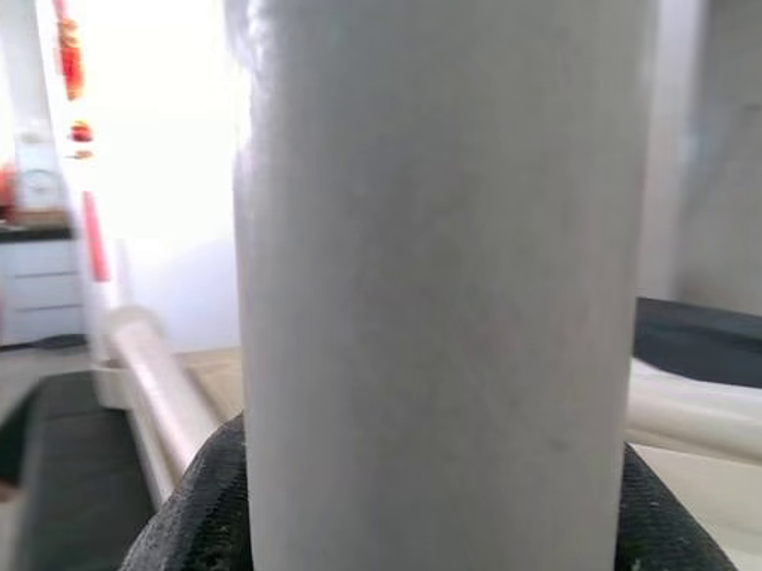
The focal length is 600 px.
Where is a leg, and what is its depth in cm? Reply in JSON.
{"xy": [437, 298], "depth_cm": 5.3}
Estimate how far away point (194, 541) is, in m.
0.060
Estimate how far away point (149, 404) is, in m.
0.365
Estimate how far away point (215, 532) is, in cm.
6.2
